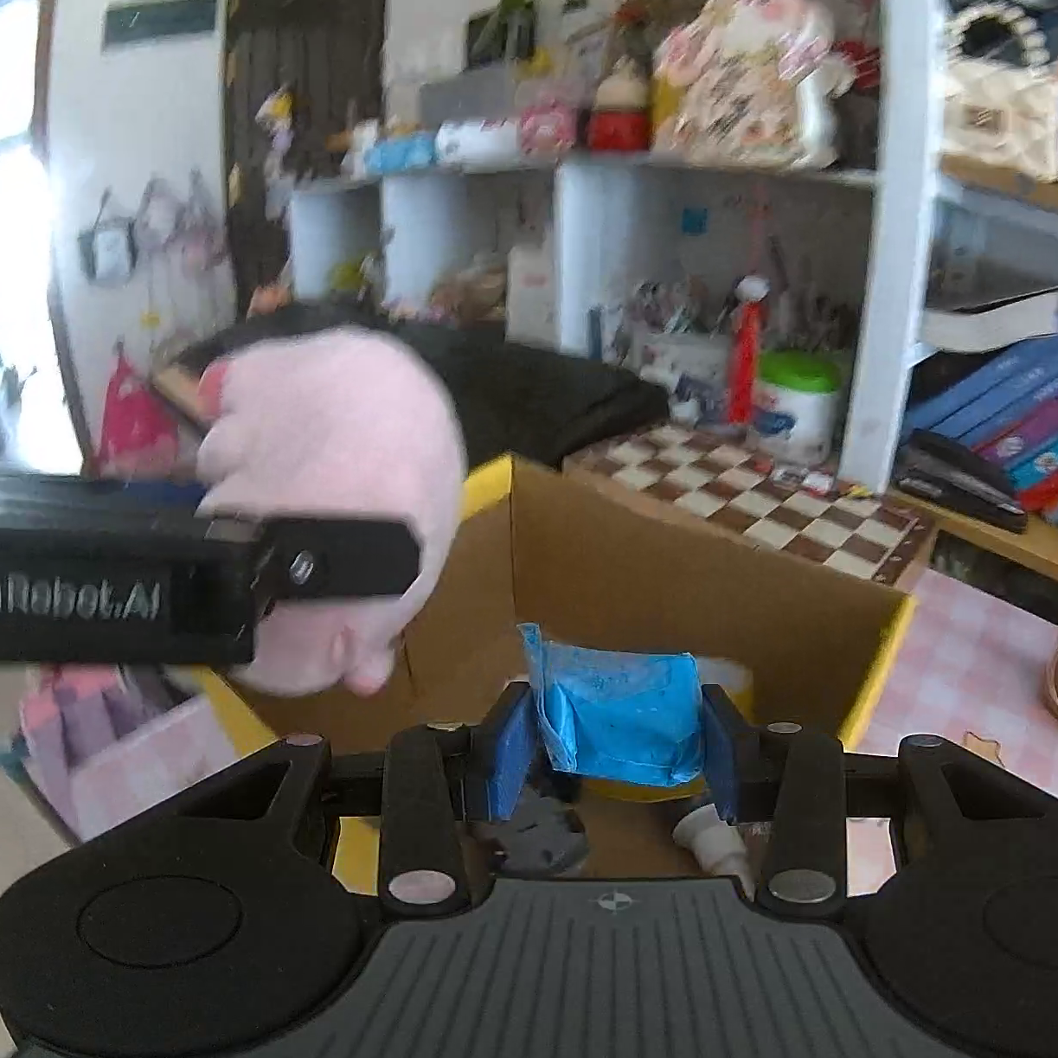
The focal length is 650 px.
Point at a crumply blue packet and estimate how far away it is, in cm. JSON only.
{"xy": [623, 715], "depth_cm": 12.9}
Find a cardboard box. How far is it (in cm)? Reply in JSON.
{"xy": [679, 577], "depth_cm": 33.9}
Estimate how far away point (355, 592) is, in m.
0.128
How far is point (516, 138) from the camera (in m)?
0.709
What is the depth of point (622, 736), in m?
0.129
